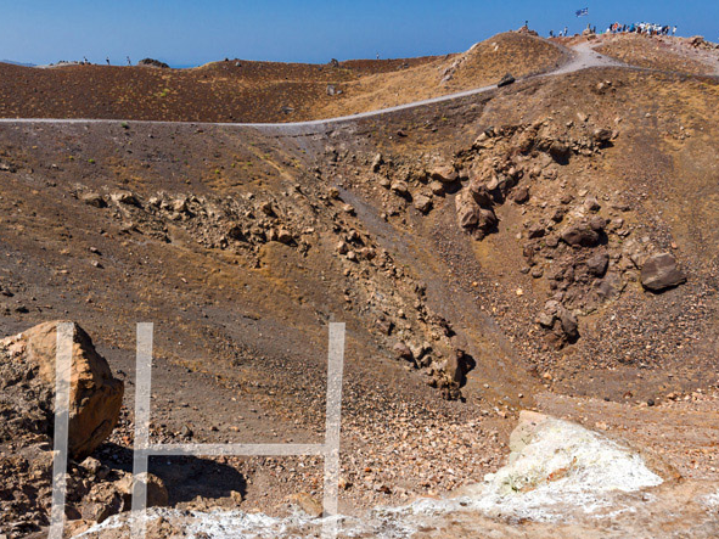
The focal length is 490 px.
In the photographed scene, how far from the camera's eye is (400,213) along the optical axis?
29.5 metres

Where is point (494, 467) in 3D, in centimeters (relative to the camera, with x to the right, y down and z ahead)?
(413, 610, 1462)

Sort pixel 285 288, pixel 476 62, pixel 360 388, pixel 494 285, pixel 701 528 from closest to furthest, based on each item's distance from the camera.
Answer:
pixel 701 528 < pixel 360 388 < pixel 285 288 < pixel 494 285 < pixel 476 62

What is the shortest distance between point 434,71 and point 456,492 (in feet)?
112

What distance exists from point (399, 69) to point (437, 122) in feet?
56.6

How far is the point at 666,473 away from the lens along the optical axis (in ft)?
33.3

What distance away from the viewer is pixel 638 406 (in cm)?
1903

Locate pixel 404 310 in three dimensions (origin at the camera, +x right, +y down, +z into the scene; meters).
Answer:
(2.09, 1.99, 22.74)

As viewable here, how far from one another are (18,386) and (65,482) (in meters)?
2.23

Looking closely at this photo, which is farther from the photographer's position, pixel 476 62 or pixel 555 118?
pixel 476 62

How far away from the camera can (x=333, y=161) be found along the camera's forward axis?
3129 cm

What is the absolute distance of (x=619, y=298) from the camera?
23.7 m

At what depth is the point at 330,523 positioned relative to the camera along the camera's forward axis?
787cm

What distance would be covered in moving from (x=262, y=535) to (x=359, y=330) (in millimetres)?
14036

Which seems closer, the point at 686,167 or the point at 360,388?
the point at 360,388

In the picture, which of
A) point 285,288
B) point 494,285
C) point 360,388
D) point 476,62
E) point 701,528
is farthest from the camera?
point 476,62

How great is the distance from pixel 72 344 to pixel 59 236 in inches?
458

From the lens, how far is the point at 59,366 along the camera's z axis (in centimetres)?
933

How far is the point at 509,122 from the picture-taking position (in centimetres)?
3100

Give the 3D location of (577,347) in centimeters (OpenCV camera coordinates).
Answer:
(1027, 373, 2305)

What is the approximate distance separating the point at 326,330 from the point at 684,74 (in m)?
27.3

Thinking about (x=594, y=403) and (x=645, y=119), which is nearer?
(x=594, y=403)

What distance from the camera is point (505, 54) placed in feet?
121
